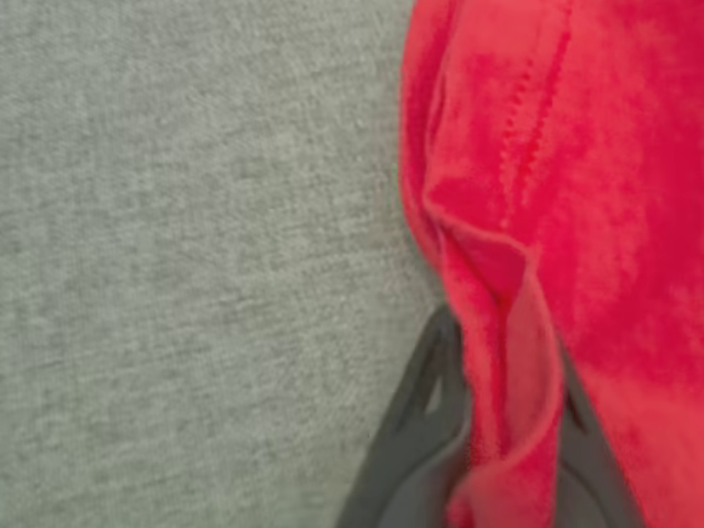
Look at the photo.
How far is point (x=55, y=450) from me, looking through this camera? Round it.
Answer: 10 centimetres
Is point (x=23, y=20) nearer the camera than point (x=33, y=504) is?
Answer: no
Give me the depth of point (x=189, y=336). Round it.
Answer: 10 centimetres
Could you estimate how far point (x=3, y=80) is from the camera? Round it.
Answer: 13 centimetres
